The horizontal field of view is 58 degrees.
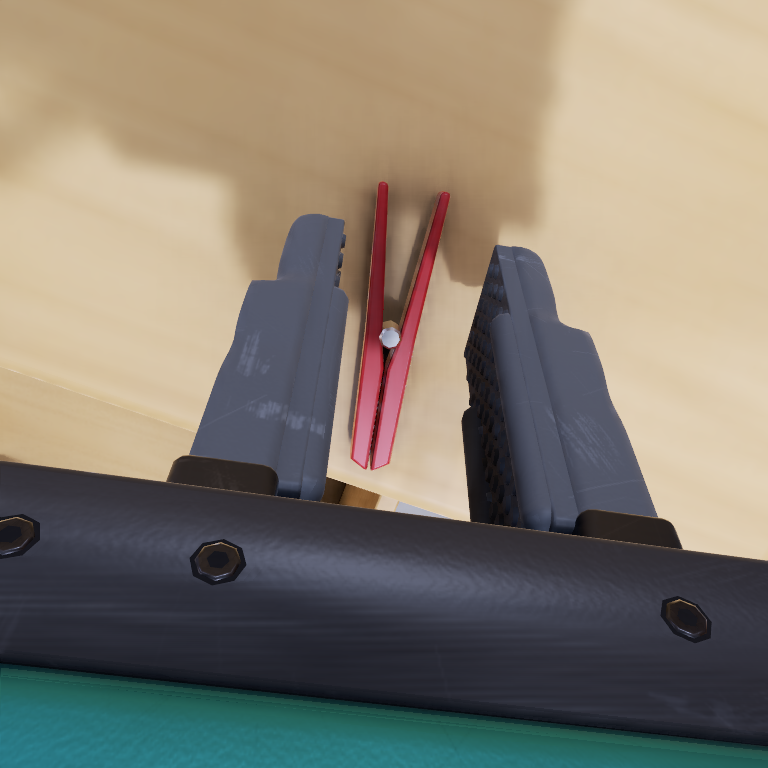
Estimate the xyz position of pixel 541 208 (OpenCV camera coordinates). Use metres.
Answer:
(0.039, -0.043, 0.171)

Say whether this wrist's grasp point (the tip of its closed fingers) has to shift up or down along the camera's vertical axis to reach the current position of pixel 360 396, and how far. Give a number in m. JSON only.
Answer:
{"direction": "down", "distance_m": 0.024}

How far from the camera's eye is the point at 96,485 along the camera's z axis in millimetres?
66

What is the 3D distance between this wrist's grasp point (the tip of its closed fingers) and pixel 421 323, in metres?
0.027

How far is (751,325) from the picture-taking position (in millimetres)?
181

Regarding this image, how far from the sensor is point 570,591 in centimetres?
6.5

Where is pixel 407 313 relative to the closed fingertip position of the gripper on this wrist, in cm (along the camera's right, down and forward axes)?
(0.0, 0.4, 1.6)

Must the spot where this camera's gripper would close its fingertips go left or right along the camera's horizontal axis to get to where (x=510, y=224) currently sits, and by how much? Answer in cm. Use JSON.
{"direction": "right", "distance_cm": 2.6}

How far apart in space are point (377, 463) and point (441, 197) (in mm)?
68

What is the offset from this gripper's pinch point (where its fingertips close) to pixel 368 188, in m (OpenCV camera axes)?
(-0.009, -0.026, 0.016)

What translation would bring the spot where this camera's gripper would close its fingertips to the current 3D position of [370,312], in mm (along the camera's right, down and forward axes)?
(-9, 4, 16)

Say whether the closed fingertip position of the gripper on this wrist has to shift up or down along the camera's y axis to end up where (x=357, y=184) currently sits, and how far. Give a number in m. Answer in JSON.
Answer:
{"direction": "up", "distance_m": 0.027}

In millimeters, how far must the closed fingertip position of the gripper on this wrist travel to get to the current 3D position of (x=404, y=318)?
18

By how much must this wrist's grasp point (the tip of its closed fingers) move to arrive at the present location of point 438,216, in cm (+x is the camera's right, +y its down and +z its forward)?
(0.7, -1.8, 1.0)

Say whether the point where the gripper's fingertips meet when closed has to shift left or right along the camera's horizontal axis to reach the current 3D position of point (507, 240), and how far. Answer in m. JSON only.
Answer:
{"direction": "right", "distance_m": 0.025}

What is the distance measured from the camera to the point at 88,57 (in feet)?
0.519

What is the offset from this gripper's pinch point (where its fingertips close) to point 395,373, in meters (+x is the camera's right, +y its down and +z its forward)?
(-0.003, 0.018, 0.020)

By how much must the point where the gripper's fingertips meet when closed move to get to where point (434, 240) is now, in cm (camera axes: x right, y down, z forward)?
(0.6, -1.3, 1.1)
